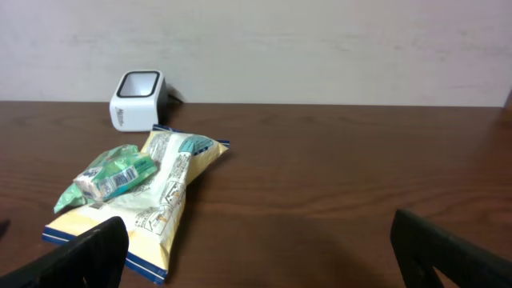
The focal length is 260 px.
Q1. Along the gripper's forward direction, how far do the fingertips have left to the packet at <148, 207> in cm? No need to be exact.
A1. approximately 14 cm

Q2. Is the packet at <148, 207> located on the left relative to the gripper in this image?
A2. yep

